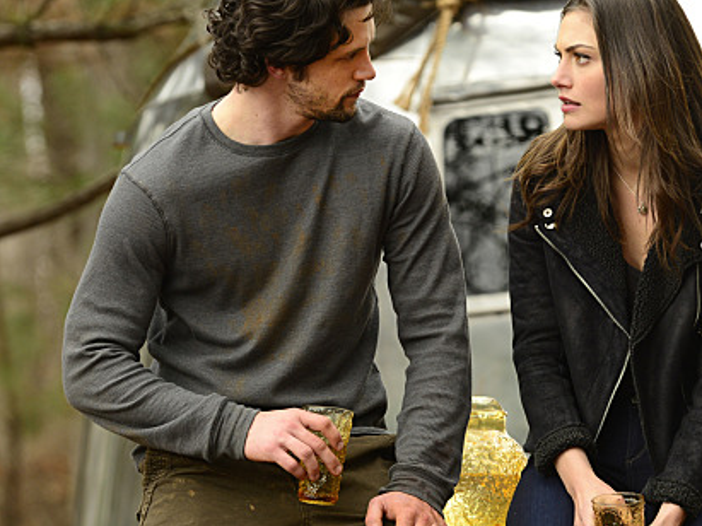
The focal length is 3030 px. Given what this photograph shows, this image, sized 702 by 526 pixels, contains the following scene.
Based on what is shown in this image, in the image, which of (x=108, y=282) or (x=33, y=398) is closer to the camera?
(x=108, y=282)

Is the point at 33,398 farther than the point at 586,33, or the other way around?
the point at 33,398

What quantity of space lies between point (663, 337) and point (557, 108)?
268 cm

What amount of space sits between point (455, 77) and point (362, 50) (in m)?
2.97

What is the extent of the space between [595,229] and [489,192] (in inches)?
101

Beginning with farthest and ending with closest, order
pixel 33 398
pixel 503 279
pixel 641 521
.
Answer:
pixel 33 398
pixel 503 279
pixel 641 521

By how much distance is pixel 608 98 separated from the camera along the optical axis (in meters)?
5.89

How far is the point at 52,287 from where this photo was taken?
30586 millimetres

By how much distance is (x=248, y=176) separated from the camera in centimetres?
560

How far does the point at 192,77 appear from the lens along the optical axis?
32.2ft

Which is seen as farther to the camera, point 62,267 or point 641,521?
point 62,267

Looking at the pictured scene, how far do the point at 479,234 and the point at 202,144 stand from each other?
113 inches

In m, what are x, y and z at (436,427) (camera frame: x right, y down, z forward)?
(0.16, 0.30, 5.53)

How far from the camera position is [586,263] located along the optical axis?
5913 mm

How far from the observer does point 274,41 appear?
5507mm

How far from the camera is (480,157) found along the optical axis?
8.57 m

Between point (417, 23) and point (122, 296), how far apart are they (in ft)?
11.7

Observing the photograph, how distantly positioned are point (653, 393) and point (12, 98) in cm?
1846

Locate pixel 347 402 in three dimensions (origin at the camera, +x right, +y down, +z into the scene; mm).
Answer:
(-6, 258, 5622)

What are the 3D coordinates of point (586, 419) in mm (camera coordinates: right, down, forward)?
(457, 303, 5867)

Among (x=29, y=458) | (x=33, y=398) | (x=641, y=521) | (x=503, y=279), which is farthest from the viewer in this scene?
(x=29, y=458)

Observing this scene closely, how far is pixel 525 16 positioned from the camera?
8.68 m

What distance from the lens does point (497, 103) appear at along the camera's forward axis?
854 centimetres
